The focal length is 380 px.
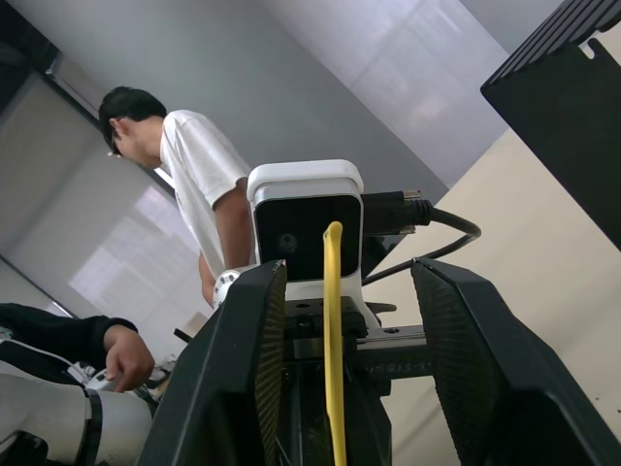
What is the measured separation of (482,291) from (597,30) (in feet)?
0.317

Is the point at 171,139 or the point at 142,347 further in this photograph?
the point at 171,139

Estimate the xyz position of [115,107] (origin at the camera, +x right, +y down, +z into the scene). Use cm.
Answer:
(-58.6, -38.7, 115.2)

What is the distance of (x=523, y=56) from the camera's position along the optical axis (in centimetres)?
14.2

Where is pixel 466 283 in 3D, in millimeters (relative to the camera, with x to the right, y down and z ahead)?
(30, 9, 74)

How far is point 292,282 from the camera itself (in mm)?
162

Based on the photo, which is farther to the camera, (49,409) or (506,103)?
(49,409)

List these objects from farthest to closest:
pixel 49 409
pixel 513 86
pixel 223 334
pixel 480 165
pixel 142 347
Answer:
pixel 142 347 > pixel 480 165 > pixel 49 409 > pixel 513 86 > pixel 223 334

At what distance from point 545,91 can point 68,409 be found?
12.69 inches

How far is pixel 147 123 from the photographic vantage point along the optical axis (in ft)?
3.821

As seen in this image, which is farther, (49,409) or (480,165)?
(480,165)

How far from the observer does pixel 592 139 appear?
0.155 m

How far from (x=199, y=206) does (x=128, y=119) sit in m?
0.358

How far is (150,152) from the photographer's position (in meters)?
1.174

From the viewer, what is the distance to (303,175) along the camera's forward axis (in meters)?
0.145

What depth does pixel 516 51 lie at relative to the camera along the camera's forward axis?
0.490ft

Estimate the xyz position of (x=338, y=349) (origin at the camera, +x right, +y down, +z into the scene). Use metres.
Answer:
(0.008, 0.033, 0.112)

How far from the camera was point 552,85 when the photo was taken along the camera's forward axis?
14.8 centimetres

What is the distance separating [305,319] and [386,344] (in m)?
0.034

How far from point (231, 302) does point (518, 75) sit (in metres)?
0.144

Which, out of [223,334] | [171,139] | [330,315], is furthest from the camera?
[171,139]

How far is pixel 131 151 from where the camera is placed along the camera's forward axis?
46.65 inches

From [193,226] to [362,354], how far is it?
104.1cm
